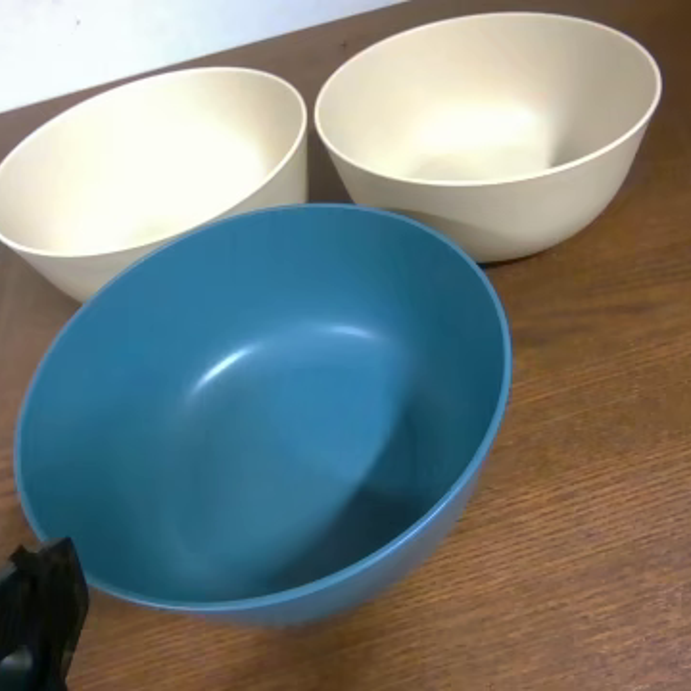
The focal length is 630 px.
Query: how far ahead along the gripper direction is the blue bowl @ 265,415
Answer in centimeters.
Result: about 16.5 cm
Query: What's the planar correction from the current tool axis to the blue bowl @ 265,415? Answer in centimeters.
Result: 5.3 cm to the left; 7.2 cm down
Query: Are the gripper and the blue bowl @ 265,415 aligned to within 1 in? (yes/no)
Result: no
